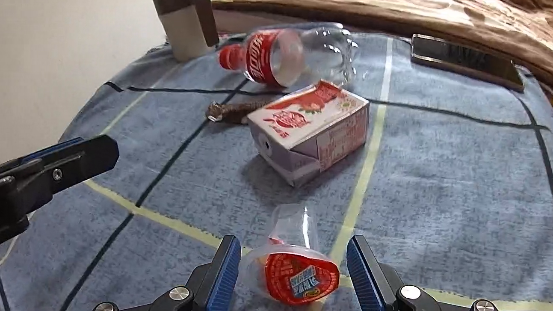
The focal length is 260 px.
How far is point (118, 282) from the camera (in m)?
0.139
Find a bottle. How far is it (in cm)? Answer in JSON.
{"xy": [272, 57], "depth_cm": 22.5}
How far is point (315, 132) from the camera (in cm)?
15.3
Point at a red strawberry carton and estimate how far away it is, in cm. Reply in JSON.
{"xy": [314, 126], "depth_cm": 15.9}
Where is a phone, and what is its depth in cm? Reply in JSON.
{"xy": [429, 51], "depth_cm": 27.3}
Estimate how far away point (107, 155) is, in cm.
10.7
